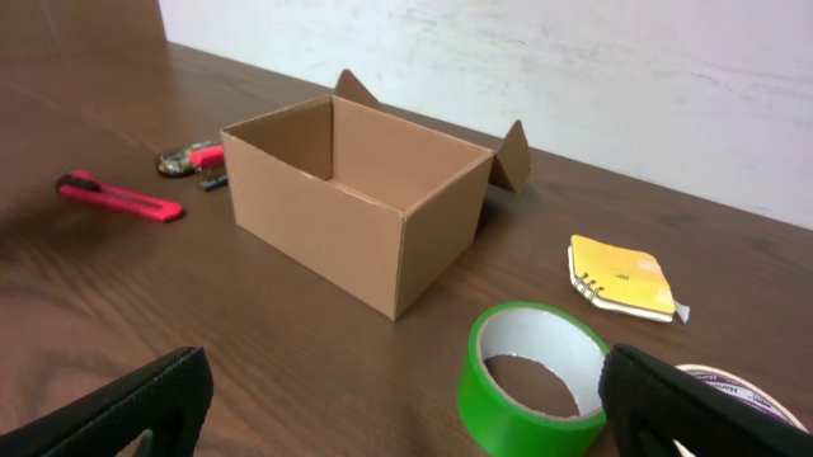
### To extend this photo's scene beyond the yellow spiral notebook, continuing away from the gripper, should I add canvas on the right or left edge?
right

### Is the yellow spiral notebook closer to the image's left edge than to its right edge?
no

